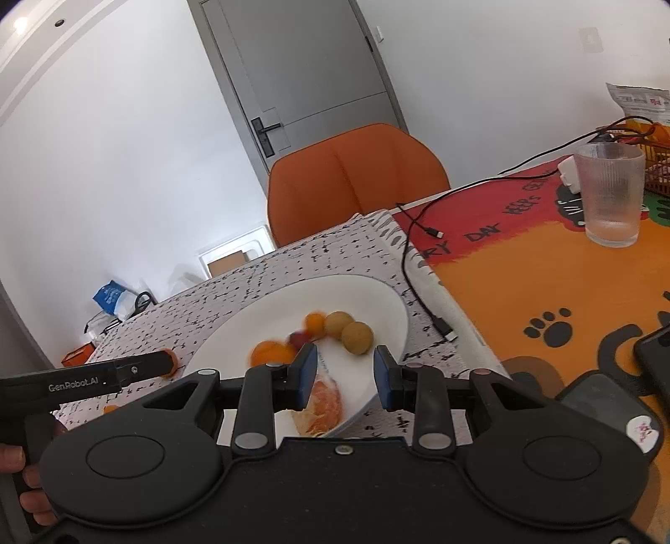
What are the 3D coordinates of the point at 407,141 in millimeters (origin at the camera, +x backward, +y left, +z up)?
(-766, -169, 358)

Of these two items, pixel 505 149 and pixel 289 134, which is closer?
pixel 505 149

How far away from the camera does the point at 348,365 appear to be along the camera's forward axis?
0.24 metres

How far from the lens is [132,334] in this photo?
0.49 metres

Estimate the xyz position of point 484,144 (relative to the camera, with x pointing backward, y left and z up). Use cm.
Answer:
(-95.2, -49.4, 46.2)

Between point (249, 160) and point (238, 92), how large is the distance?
1.309 feet

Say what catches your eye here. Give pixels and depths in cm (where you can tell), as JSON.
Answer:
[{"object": "white plate", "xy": [260, 317], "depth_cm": 31.1}, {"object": "phone", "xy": [658, 359]}, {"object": "black cable", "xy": [408, 241]}, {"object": "small red fruit", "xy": [298, 338]}, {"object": "ribbed glass", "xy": [609, 193]}]

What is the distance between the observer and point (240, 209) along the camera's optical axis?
5.552 feet

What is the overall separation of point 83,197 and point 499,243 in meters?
2.24

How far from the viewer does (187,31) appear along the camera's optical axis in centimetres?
118.9

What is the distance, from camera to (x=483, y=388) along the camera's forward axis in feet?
0.25

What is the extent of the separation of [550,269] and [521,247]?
0.06 m

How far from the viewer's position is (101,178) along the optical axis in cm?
144.4

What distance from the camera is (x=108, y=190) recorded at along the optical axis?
4.877 feet

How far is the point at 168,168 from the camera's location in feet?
4.99

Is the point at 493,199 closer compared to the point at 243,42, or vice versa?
the point at 493,199

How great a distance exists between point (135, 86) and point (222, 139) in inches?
27.86

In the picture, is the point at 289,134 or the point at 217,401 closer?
the point at 217,401
